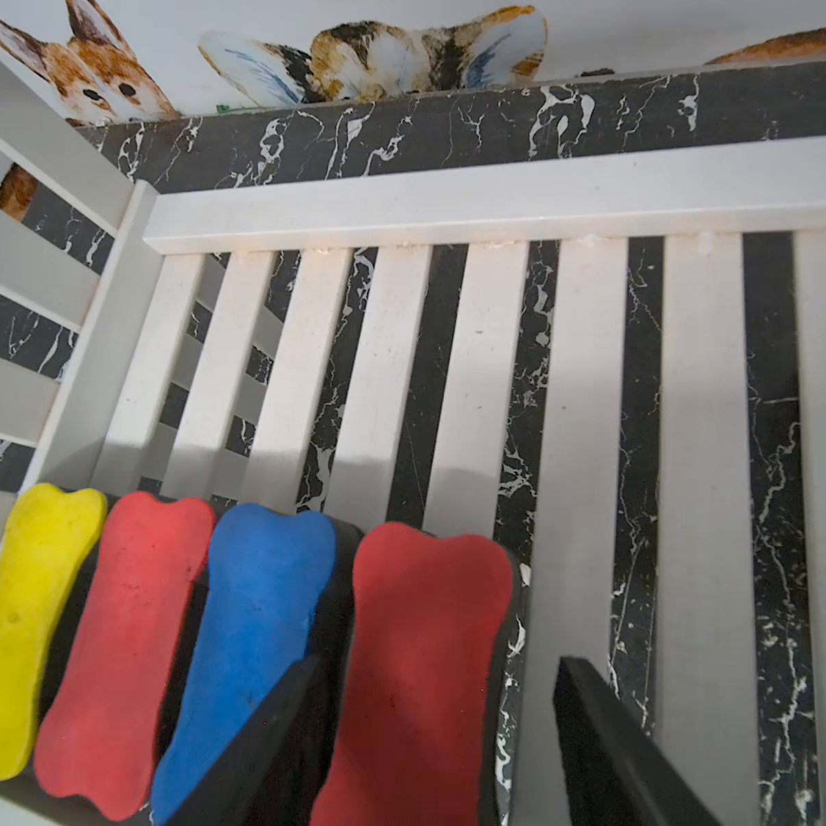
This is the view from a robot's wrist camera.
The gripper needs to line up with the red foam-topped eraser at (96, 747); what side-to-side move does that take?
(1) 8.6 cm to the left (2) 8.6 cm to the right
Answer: (1)
